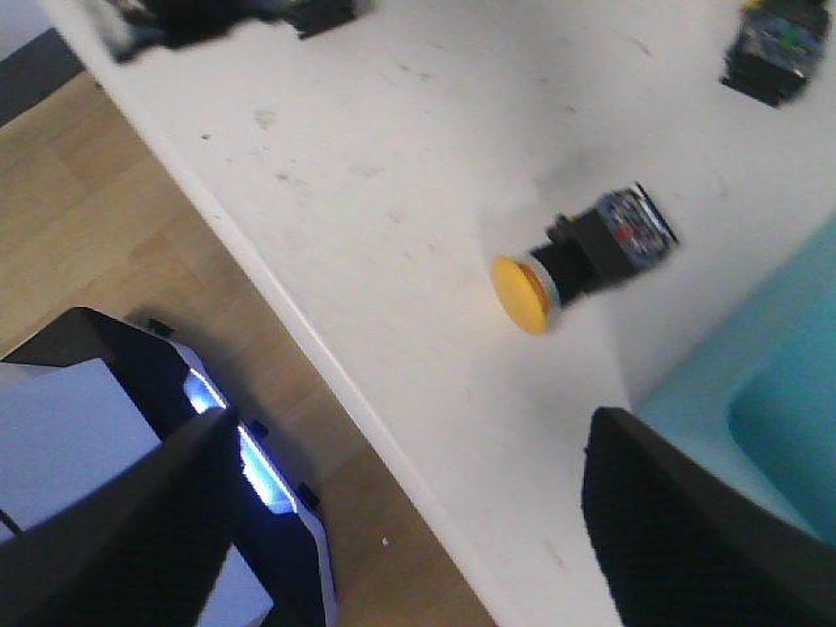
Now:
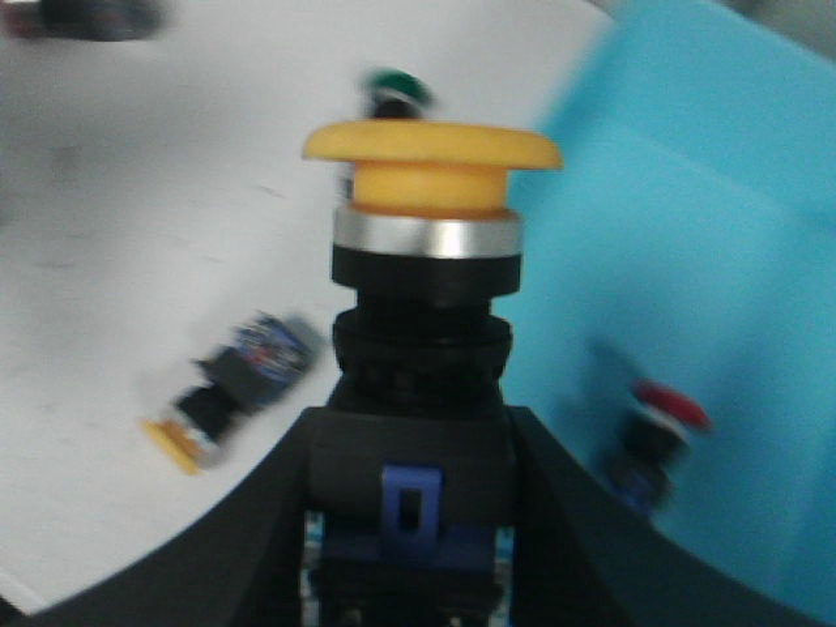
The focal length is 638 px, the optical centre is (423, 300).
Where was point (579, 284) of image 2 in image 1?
out of view
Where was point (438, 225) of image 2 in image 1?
out of view
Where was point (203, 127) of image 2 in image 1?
out of view
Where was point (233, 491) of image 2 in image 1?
on the gripper
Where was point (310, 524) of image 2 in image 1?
on the gripper
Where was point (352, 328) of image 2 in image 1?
moved
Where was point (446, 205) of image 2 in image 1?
out of view
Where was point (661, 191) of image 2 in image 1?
out of view
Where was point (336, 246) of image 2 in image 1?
moved
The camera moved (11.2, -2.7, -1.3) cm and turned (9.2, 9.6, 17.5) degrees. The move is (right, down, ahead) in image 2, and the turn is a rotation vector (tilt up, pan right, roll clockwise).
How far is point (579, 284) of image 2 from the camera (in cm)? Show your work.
In image 1: out of view, so can't triangulate
Depth: about 37.2 cm
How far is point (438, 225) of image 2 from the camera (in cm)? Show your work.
In image 1: out of view, so can't triangulate
Depth: about 9.2 cm
